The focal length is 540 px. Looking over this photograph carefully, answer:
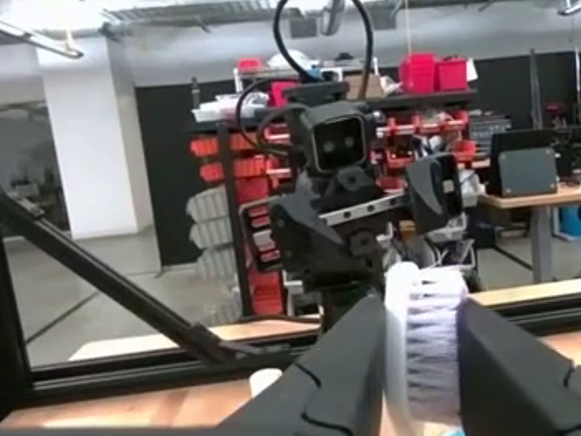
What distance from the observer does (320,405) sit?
62 mm

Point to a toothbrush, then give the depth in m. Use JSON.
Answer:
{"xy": [422, 347], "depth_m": 0.093}

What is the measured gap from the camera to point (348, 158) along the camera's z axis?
44.3 cm

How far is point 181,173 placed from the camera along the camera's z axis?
4097 millimetres

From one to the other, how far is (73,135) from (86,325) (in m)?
2.199

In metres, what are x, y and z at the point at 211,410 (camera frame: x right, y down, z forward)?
(-0.073, 0.181, 0.514)

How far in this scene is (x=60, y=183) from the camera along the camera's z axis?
16.319ft

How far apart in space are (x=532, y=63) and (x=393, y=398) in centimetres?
509.1

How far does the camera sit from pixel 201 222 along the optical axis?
101.59 inches

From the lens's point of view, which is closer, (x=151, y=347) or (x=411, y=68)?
(x=151, y=347)

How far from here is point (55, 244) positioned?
561 mm

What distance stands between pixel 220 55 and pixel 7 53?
5.946ft

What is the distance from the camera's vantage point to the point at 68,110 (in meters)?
4.888

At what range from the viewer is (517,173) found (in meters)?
2.054

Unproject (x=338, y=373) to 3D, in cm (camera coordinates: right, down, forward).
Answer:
(0.6, 2.1, 7.0)

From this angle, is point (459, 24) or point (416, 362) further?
point (459, 24)

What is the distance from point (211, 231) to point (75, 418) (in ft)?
6.698

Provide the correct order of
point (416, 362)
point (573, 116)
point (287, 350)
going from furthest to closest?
1. point (573, 116)
2. point (287, 350)
3. point (416, 362)
